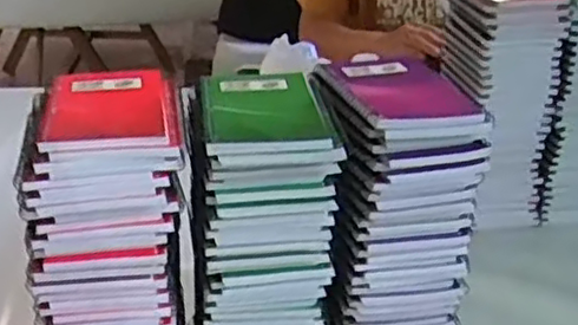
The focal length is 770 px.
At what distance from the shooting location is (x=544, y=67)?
86.9cm

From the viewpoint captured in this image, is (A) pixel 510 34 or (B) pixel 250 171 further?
(A) pixel 510 34

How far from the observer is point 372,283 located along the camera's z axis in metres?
0.575

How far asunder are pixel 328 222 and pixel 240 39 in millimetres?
1965

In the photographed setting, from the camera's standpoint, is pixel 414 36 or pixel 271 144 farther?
pixel 414 36

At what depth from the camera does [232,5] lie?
2.463m

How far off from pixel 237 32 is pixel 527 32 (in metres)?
1.687

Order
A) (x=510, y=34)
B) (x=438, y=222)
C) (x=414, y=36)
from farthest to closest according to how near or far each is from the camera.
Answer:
(x=414, y=36) → (x=510, y=34) → (x=438, y=222)

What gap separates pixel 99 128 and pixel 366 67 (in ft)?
0.731

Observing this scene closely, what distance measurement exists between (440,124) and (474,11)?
0.375m

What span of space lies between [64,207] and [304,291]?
0.594 feet

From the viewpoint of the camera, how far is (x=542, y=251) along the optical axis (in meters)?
0.959

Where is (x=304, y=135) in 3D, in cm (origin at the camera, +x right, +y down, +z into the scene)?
(1.0, -1.8, 50.7)

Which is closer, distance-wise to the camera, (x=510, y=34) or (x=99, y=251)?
(x=99, y=251)

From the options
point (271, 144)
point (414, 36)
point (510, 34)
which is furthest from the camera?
point (414, 36)

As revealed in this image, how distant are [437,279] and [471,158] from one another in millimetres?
98

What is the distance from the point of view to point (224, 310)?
1.833 ft

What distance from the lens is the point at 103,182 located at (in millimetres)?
494

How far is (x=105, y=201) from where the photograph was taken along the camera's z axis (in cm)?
49.9

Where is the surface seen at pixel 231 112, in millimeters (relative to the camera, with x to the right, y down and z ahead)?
(-40, -34, 533)

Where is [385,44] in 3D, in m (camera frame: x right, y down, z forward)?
(0.173, -0.213, 1.402)

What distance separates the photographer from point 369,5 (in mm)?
1574

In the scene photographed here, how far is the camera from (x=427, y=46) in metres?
1.348
